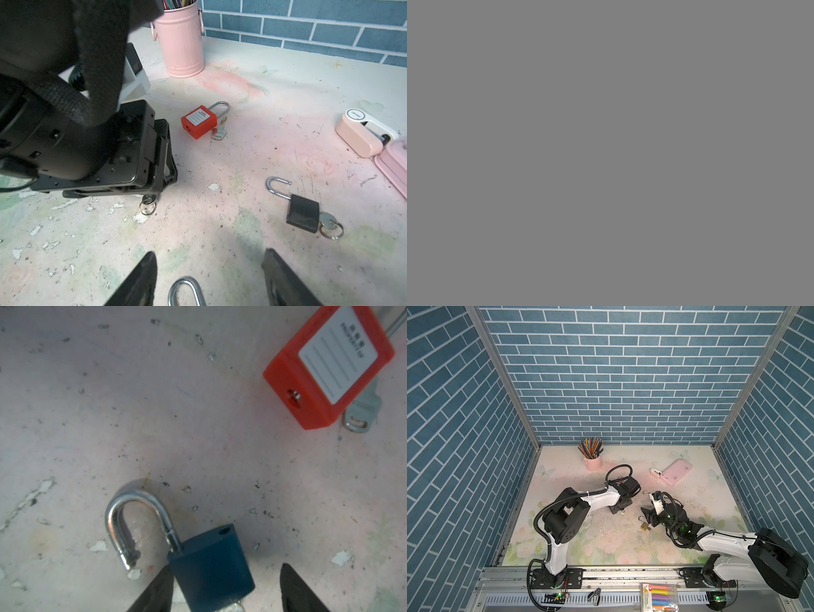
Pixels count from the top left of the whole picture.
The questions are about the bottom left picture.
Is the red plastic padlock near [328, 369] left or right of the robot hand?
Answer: Right
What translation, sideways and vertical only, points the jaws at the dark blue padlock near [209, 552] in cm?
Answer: 0.7 centimetres left, then 1.8 centimetres up
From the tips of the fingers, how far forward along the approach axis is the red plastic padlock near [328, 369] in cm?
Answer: Around 2.5 centimetres
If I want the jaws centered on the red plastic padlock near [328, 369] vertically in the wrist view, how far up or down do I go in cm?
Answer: 9.2 centimetres up
